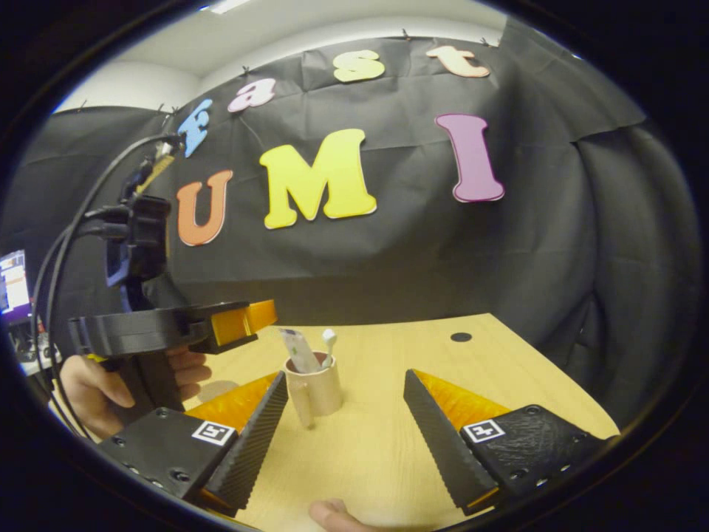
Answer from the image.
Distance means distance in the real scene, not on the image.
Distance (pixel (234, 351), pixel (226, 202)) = 57.5 centimetres
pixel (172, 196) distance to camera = 78.6 centimetres
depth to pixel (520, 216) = 52.1 centimetres
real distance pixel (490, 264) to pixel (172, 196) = 126.1 centimetres
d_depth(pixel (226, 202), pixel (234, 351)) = 20.2 centimetres
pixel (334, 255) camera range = 66.0 centimetres
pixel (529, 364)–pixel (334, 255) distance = 57.5 centimetres
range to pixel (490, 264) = 57.6 centimetres
